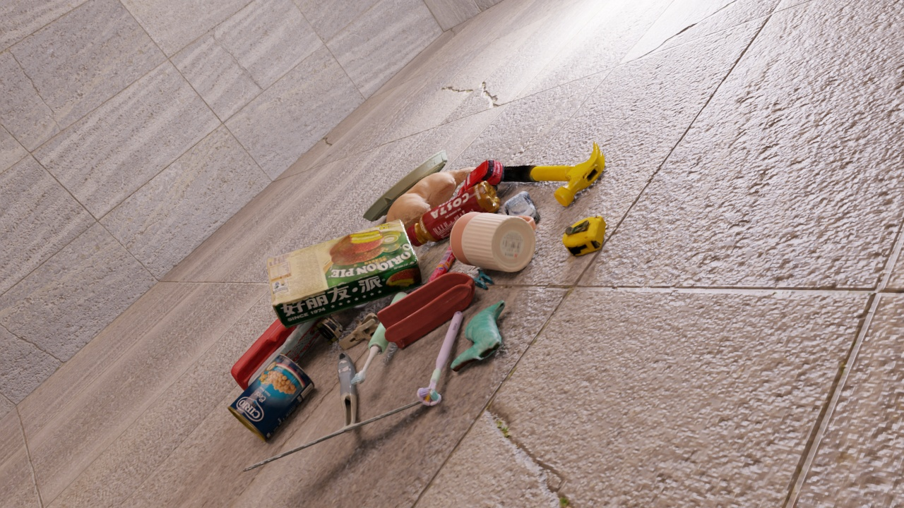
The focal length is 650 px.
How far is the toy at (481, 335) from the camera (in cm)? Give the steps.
Edges: (503, 301), (452, 370)
True span parallel to the image plane ≈ 10.6 cm
Span in pixels = √((503 − 452)² + (370 − 301)²) = 86 px
Depth = focal length × true span / span in pixels = 650 × 10.6 / 86 = 80.1 cm
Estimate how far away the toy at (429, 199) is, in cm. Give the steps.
Edges: (387, 222), (467, 167)
True span parallel to the image plane ≈ 19.4 cm
Span in pixels = √((467 − 387)² + (222 − 167)²) = 97 px
Depth = focal length × true span / span in pixels = 650 × 19.4 / 97 = 130.0 cm
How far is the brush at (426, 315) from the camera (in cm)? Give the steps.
Edges: (384, 334), (474, 282)
True span parallel to the image plane ≈ 14.7 cm
Span in pixels = √((474 − 384)² + (334 − 282)²) = 104 px
Depth = focal length × true span / span in pixels = 650 × 14.7 / 104 = 91.9 cm
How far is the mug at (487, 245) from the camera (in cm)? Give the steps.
Edges: (450, 235), (535, 248)
True span parallel to the image plane ≈ 12.5 cm
Span in pixels = √((535 − 450)² + (248 − 235)²) = 86 px
Depth = focal length × true span / span in pixels = 650 × 12.5 / 86 = 94.5 cm
